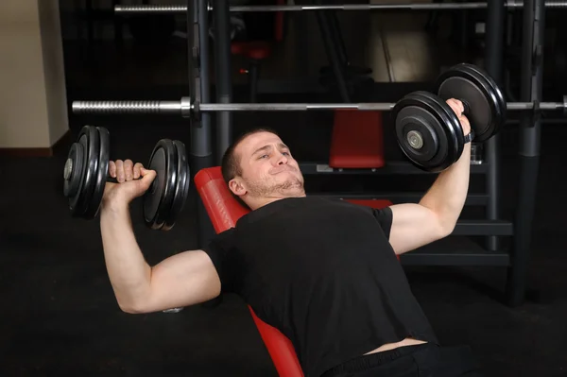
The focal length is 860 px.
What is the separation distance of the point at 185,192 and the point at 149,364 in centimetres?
106

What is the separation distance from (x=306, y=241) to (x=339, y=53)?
2456 mm

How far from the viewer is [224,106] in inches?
92.7

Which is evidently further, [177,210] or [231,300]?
[231,300]

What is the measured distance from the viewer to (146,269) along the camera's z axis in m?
1.64

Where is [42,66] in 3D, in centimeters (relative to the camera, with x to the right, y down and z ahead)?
(-125, -63, 446)

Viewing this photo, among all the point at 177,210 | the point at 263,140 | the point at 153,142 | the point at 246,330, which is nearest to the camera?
the point at 177,210

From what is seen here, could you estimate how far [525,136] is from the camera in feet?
8.60

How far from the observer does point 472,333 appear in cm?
269

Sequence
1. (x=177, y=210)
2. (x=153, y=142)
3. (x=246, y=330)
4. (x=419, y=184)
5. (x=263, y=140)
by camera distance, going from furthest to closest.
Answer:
(x=153, y=142) → (x=419, y=184) → (x=246, y=330) → (x=263, y=140) → (x=177, y=210)

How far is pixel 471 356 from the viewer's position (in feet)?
5.57

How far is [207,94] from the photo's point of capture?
260cm

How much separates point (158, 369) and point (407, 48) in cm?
409

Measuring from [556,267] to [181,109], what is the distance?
159 centimetres

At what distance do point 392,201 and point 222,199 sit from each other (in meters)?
0.94

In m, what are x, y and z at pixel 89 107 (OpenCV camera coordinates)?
(-0.52, -0.22, 2.29)

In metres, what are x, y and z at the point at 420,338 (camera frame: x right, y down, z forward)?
(0.26, 0.29, 1.65)

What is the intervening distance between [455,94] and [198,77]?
2.58ft

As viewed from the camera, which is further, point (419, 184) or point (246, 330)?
point (419, 184)

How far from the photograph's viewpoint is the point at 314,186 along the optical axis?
164 inches

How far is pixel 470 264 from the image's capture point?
2.76 metres

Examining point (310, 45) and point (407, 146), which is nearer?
point (407, 146)

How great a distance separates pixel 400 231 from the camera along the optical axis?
6.29ft
